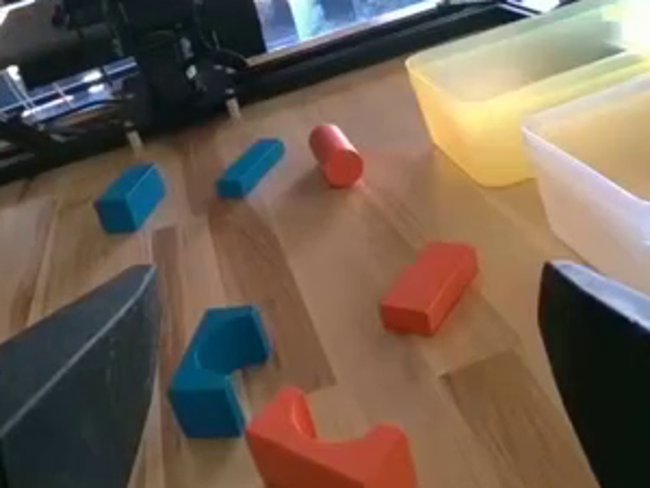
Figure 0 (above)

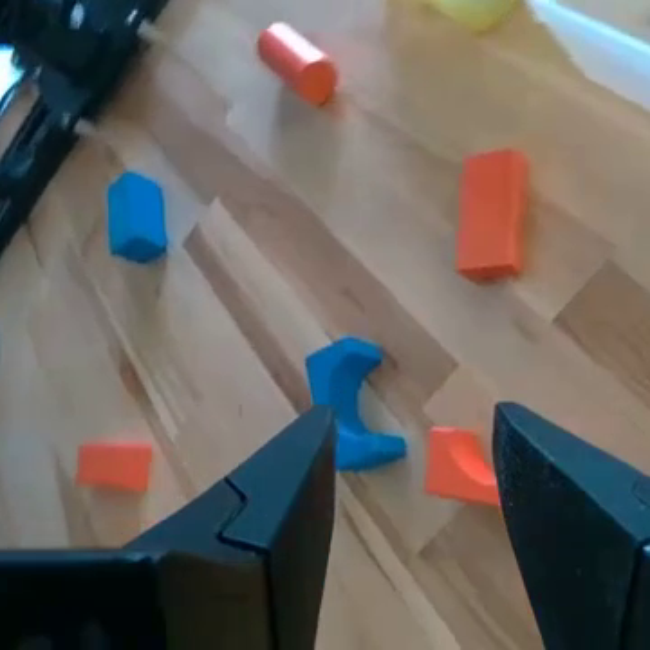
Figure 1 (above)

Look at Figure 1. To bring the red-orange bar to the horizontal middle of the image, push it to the left.
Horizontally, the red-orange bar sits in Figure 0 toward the right.
